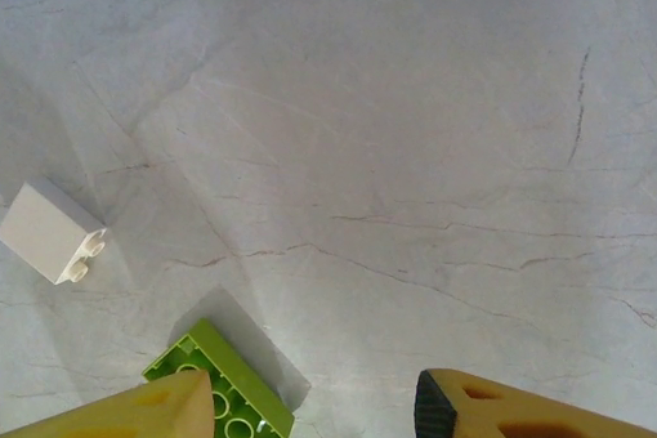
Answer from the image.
If the white lego at (48, 229) and the lime green lego at (254, 423) traded places in a tray, with the white lego at (48, 229) moving to where the lime green lego at (254, 423) is, which way in the image would the white lego at (48, 229) move, right or left?
(A) left (B) right
(B)

If a sheet slid horizontally across the camera's lens and covered the lime green lego at (254, 423) before the white lego at (48, 229), which side did it come in from, right or left?
(A) left (B) right
(B)

